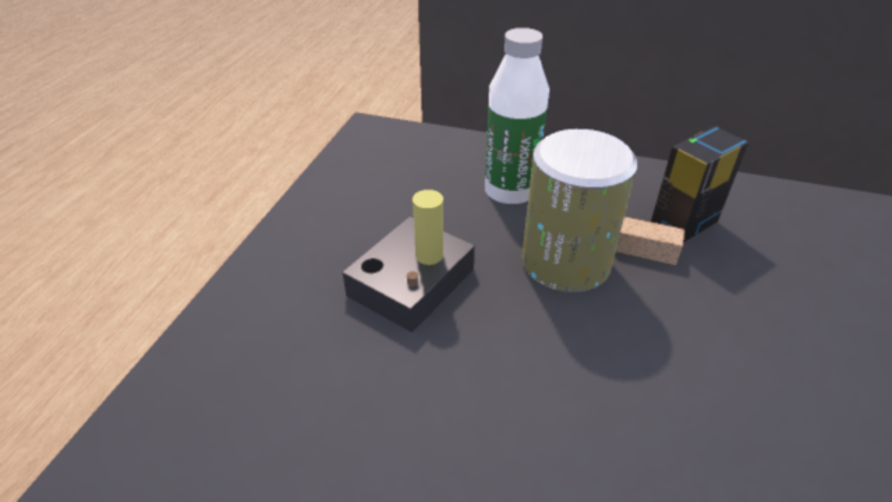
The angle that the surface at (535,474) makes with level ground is 0°.
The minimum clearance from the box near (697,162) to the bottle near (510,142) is 10.9 centimetres.
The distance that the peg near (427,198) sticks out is 5.5 centimetres.
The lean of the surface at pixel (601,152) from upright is 90°.
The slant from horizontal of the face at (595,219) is 90°.
